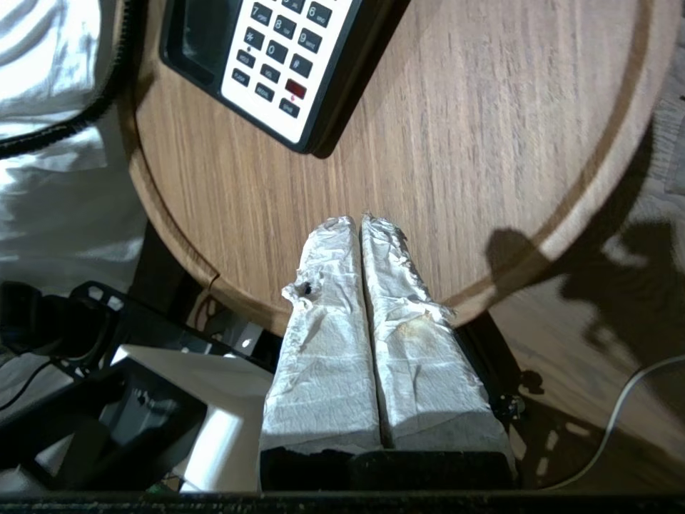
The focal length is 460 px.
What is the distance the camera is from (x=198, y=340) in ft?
2.043

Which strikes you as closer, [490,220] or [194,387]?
[490,220]

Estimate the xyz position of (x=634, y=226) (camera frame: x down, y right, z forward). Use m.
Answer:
(-0.048, 0.461, 0.748)

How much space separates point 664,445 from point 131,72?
0.944 meters

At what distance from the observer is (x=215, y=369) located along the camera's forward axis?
1.525 feet

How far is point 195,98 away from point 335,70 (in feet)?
0.488

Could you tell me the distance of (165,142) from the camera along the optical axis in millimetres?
387

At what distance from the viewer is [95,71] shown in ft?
1.716

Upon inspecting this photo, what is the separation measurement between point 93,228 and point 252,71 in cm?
53.2

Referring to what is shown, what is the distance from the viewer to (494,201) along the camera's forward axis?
10.75 inches

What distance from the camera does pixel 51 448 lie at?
315 millimetres

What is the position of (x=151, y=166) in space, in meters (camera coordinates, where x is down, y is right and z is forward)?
(-0.080, -0.170, 0.401)

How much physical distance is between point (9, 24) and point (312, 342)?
56.8 cm

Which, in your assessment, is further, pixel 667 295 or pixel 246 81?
pixel 667 295

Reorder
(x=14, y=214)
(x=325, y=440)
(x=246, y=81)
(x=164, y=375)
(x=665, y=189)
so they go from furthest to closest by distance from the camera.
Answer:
1. (x=665, y=189)
2. (x=14, y=214)
3. (x=164, y=375)
4. (x=246, y=81)
5. (x=325, y=440)

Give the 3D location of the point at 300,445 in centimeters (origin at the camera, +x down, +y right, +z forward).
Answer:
(2.8, -0.6, 6.9)

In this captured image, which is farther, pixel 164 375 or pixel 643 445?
pixel 643 445

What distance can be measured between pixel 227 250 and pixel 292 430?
31.5 cm

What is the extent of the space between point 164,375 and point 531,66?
328mm

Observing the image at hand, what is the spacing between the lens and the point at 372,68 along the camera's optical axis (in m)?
0.293

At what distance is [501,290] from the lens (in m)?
0.273

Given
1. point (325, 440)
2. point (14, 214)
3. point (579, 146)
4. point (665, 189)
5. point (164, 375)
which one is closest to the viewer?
point (325, 440)

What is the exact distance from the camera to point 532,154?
10.23 inches
